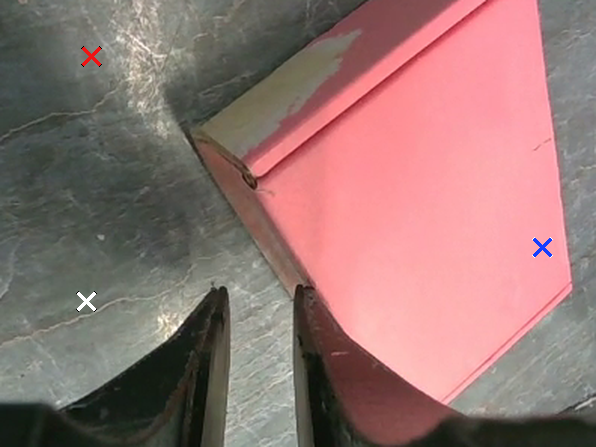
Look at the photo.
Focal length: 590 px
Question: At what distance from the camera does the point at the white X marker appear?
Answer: 14.3 centimetres

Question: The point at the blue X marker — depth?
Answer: 18.6 centimetres

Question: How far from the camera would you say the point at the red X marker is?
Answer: 11.7 centimetres

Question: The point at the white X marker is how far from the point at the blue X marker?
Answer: 13.5 centimetres

